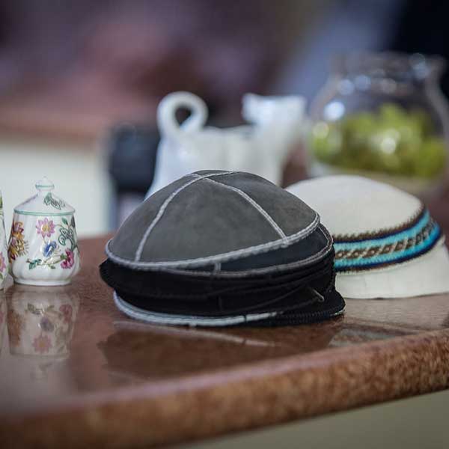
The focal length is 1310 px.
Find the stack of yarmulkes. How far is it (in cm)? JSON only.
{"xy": [224, 256], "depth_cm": 93.5}
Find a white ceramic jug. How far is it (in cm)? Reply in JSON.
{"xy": [230, 141], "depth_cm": 148.5}
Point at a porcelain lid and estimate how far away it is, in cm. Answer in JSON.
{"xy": [44, 202], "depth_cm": 108.4}
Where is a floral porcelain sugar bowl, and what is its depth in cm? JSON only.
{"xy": [43, 239], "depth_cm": 107.2}
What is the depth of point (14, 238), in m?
1.08
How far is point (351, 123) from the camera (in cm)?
197.1
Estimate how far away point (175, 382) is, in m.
0.84
